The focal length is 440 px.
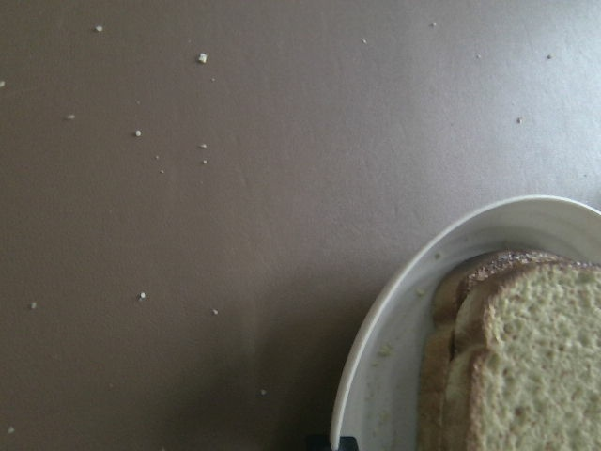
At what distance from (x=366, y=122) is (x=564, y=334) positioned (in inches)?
4.78

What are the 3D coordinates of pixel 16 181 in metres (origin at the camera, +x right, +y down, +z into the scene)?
(-0.098, -0.016, 0.150)

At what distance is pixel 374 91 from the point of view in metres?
0.215

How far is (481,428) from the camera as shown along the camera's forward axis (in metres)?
0.140

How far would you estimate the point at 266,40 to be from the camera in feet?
0.648

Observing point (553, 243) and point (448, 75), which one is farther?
point (448, 75)

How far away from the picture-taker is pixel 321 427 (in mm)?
173

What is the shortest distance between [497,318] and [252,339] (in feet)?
0.292

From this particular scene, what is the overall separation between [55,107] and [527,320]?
184 millimetres

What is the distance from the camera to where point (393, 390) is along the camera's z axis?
172 mm

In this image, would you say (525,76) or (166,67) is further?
(525,76)

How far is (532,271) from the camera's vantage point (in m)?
0.157

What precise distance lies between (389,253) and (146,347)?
0.110 metres

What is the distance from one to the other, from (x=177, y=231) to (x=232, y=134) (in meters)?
0.047

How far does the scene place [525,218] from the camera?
0.640 feet

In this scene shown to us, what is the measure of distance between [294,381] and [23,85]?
0.149 meters

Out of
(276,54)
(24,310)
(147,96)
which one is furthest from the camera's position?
(276,54)

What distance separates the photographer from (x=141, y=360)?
0.506ft

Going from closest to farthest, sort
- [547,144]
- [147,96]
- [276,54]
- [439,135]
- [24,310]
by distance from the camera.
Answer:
[24,310] → [147,96] → [276,54] → [439,135] → [547,144]

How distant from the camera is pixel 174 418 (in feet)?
0.507

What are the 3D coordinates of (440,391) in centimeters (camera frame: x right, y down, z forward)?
(5.0, 5.9, 15.8)

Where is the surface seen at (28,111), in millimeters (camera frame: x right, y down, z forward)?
(-97, -42, 155)

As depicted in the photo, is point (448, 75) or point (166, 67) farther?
point (448, 75)
